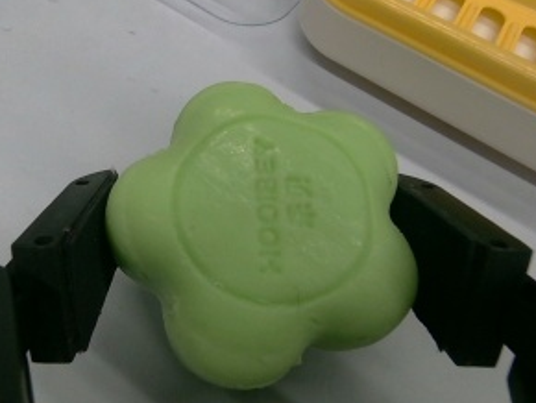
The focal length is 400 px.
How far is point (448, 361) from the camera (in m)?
0.112
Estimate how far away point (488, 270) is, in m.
0.066
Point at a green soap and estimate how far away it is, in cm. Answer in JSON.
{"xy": [263, 230], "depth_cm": 7.0}
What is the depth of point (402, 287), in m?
0.071
